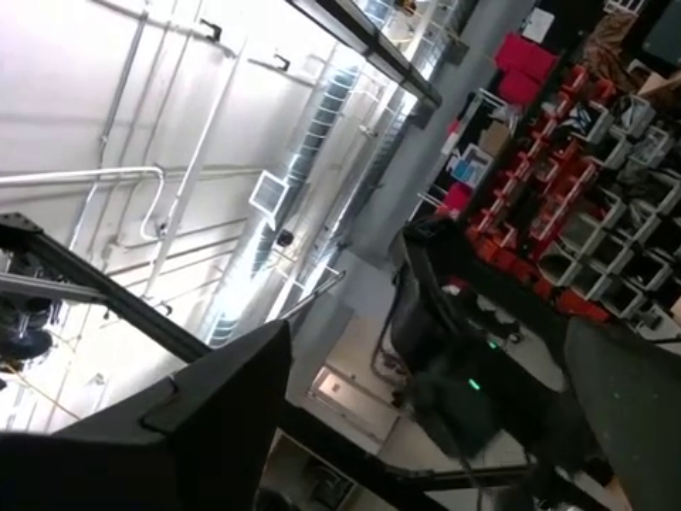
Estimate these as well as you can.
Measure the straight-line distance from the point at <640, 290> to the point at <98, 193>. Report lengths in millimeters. 3001
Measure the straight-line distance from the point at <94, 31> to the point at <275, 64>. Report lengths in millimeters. 1464
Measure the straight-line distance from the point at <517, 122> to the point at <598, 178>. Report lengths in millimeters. 446
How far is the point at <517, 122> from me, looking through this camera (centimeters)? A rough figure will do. 205
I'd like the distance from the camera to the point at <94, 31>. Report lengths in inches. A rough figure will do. 90
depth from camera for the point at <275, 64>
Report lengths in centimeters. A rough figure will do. 353
